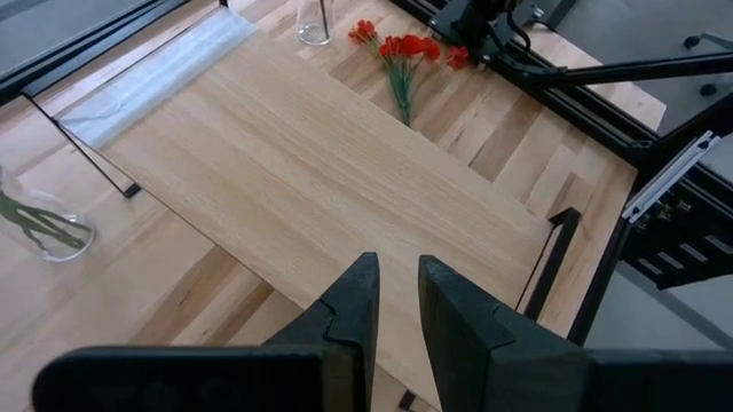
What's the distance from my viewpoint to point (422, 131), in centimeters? Maybe 55.1 centimeters.
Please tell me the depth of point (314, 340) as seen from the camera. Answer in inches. Maybe 2.4 inches.
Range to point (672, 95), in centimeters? Maybe 200.4 centimeters.
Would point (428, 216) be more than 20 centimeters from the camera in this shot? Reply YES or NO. YES
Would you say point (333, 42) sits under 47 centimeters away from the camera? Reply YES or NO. NO
